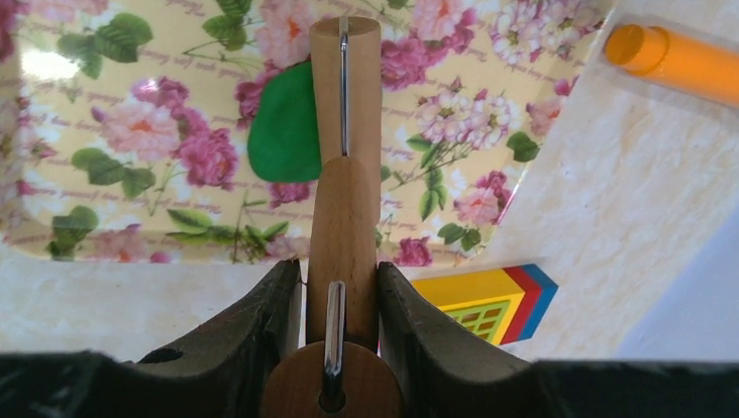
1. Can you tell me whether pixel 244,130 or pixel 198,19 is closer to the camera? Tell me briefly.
Measured from the camera, the closer of pixel 244,130 and pixel 198,19 is pixel 198,19.
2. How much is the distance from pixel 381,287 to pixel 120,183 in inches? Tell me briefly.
The direct distance between pixel 381,287 and pixel 120,183 works out to 6.2 inches.
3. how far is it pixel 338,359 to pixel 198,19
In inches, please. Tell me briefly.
Taking depth into account, pixel 338,359 and pixel 198,19 are 6.4 inches apart.
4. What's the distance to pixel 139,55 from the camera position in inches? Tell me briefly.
The distance between the lens and pixel 139,55 is 7.2 inches.
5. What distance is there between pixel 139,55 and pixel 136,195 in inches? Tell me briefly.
Pixel 139,55 and pixel 136,195 are 2.8 inches apart.
